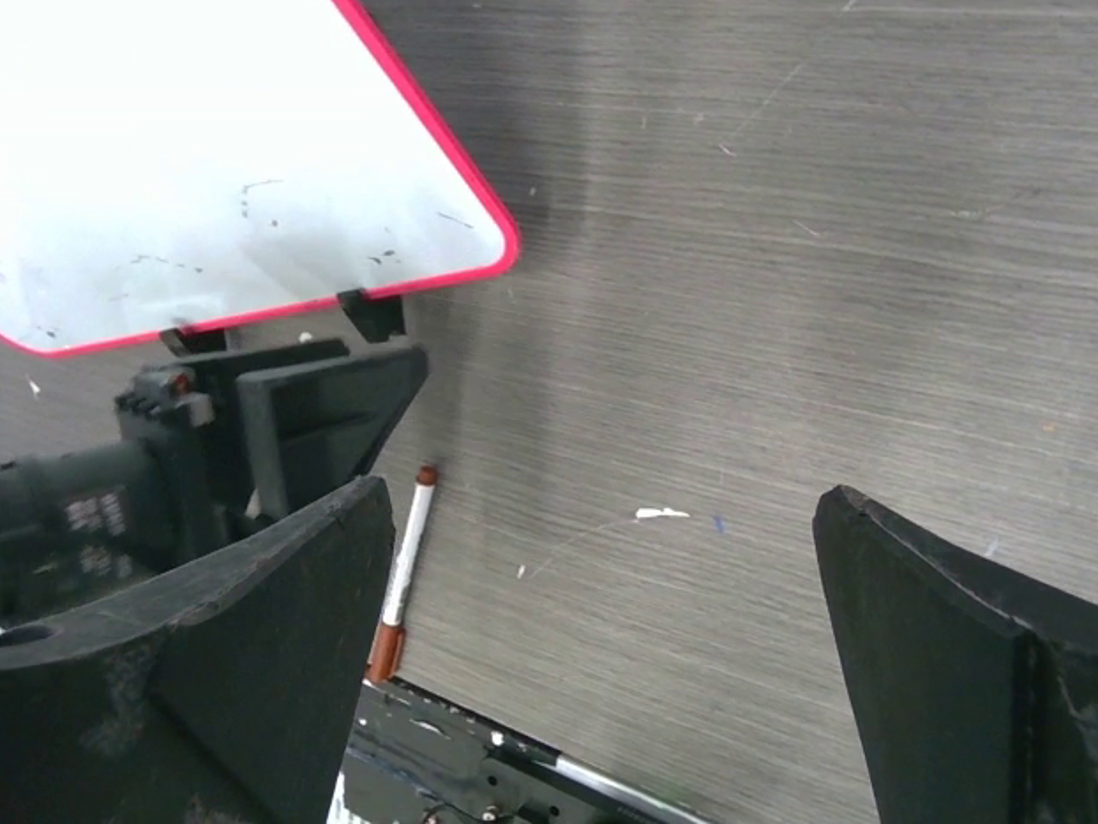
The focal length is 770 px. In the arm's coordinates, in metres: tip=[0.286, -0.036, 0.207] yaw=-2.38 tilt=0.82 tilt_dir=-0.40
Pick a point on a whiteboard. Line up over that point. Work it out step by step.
Whiteboard: pixel (172, 157)
Where the gripper would land: (789, 393)
Gap right in the image: about -0.243 m
Gap up in the image: about 0.100 m
Image right, in the arm's axes = (cos(yaw), sin(yaw)) = (cos(-2.38), sin(-2.38)) = (-0.724, -0.690)
Image up, in the arm's axes = (-sin(yaw), cos(yaw)) = (0.690, -0.724)
Move = gap right * image right + gap up * image up = -0.243 * (-0.724, -0.690) + 0.100 * (0.690, -0.724) = (0.245, 0.095) m
New position = tip + move = (0.286, -0.036) + (0.245, 0.095) = (0.531, 0.059) m
Length of the move = sqrt(0.245^2 + 0.095^2) = 0.263 m
Lined up before the move (within 0.02 m)? 0.263 >= 0.02, so no
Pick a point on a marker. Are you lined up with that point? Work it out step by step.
Marker: pixel (410, 533)
Where the gripper would land: (789, 393)
Gap right in the image: about -0.204 m
Gap up in the image: about -0.087 m
Image right, in the arm's axes = (cos(yaw), sin(yaw)) = (cos(-2.38), sin(-2.38)) = (-0.724, -0.690)
Image up, in the arm's axes = (-sin(yaw), cos(yaw)) = (0.690, -0.724)
Move = gap right * image right + gap up * image up = -0.204 * (-0.724, -0.690) + (-0.087) * (0.690, -0.724) = (0.088, 0.204) m
New position = tip + move = (0.286, -0.036) + (0.088, 0.204) = (0.374, 0.168) m
Length of the move = sqrt(0.088^2 + 0.204^2) = 0.222 m
Lined up (within 0.02 m)? 0.222 >= 0.02, so no
